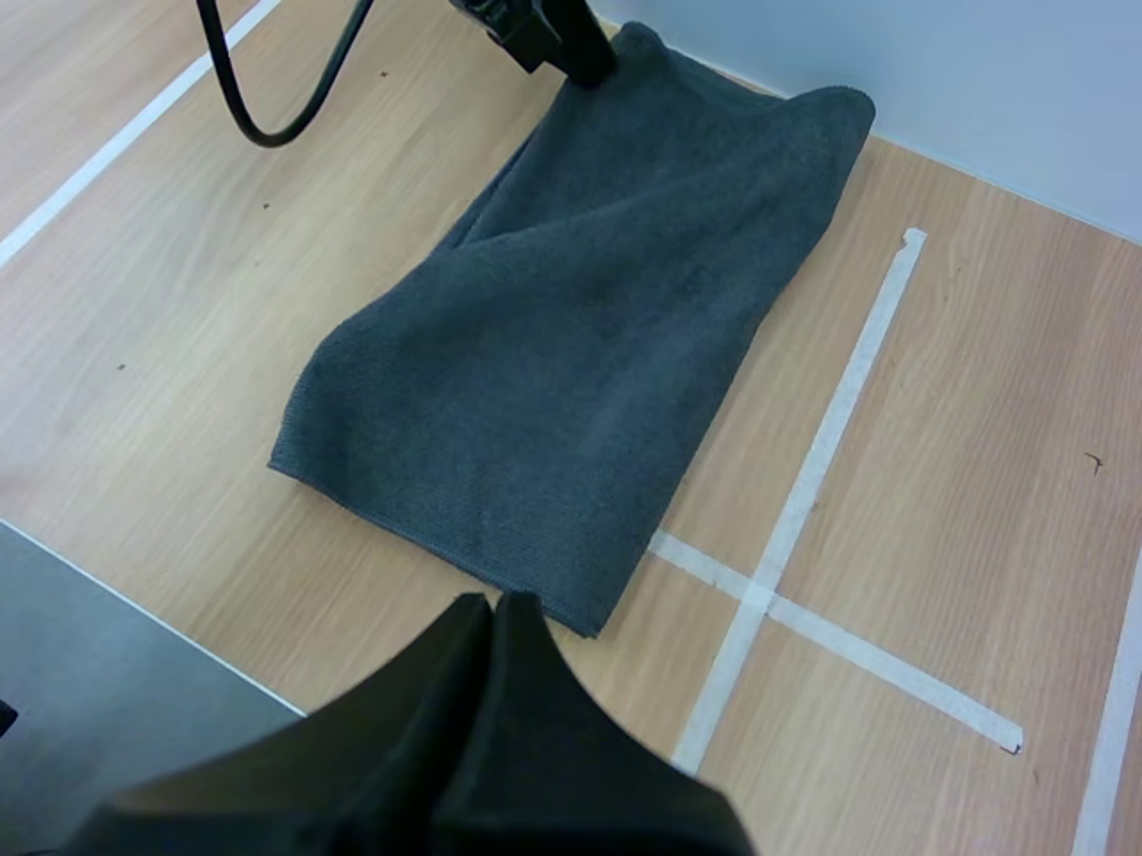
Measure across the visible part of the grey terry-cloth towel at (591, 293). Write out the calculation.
Actual span: about 17.8 cm
Edges: (460, 220), (734, 373)
Span in the image = sqrt((734 - 460)^2 + (373 - 220)^2) = 314 px
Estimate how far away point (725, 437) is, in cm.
35.4
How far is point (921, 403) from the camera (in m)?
0.364
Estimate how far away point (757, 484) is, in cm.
34.5
